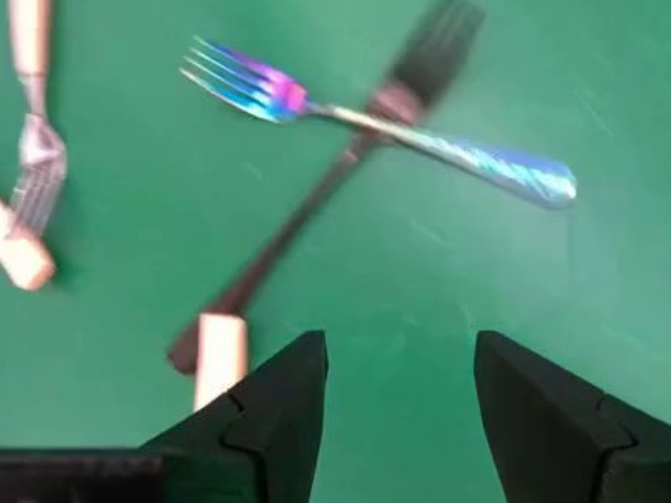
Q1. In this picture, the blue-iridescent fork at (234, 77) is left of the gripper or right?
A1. Left.

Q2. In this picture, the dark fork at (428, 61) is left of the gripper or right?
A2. Right.

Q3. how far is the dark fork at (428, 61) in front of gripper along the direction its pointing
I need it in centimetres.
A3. 15.4 centimetres.

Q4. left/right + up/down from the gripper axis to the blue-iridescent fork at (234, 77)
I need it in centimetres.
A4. 6.9 centimetres left, 5.9 centimetres up.

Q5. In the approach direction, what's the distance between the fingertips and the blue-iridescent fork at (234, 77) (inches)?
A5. 6.7 inches.

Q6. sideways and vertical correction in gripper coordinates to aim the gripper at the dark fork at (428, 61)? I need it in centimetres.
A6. 2.5 centimetres right, 6.6 centimetres up.

